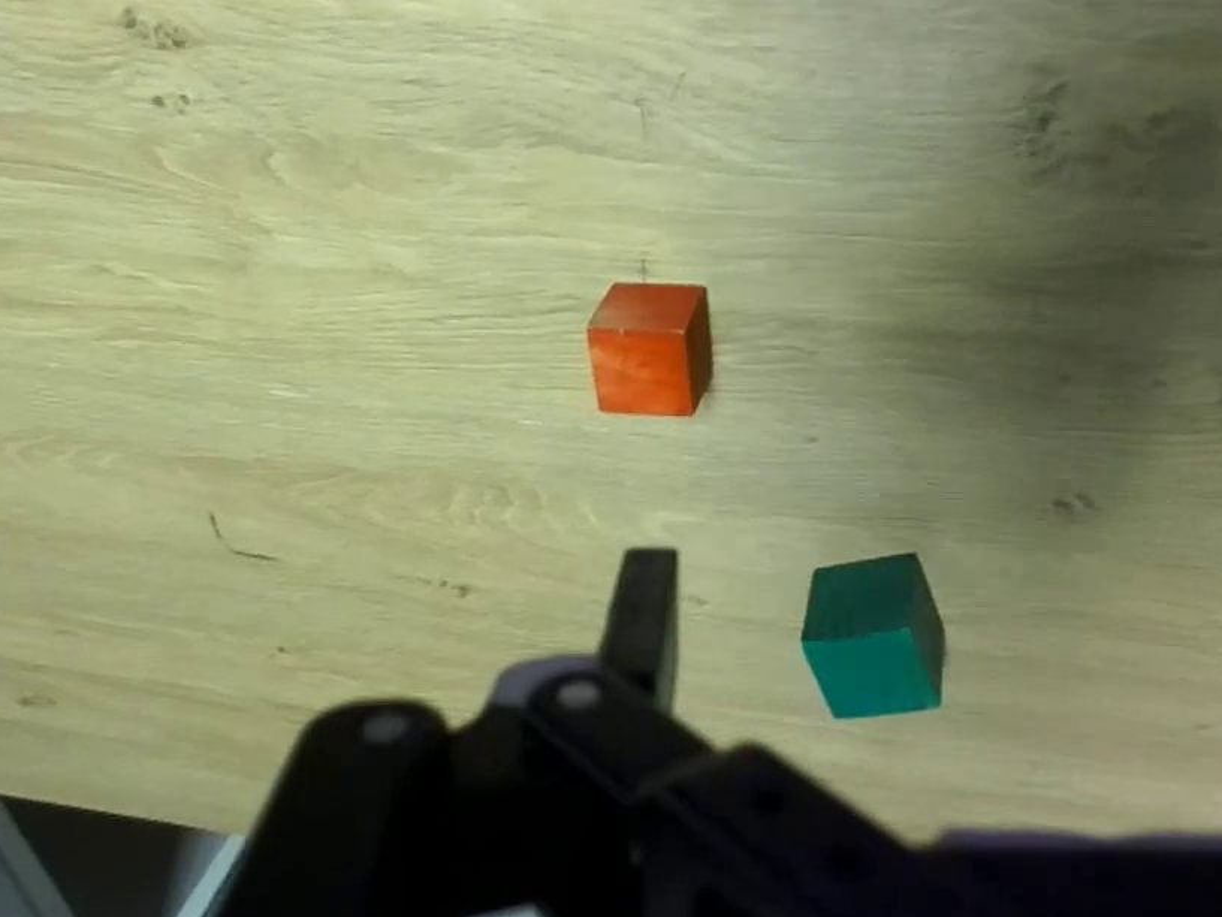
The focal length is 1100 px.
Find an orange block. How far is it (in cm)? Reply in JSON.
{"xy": [652, 316], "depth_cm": 42.1}
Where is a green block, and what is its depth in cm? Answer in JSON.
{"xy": [872, 623], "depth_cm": 47.1}
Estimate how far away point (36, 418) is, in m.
0.542
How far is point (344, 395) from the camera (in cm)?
50.1
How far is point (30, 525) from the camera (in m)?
0.592
